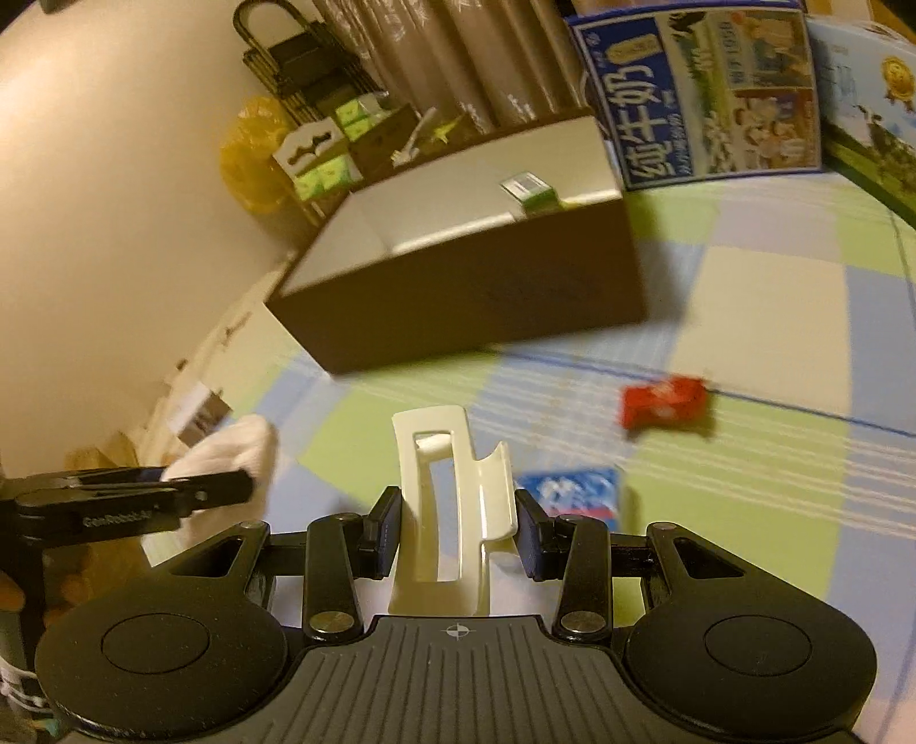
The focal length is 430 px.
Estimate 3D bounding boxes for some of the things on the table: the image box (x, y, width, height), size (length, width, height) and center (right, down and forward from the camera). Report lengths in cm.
- red candy wrapper: [619, 375, 89, 55], [6.0, 3.4, 2.7], [13.7, 2.1, 26.2] cm

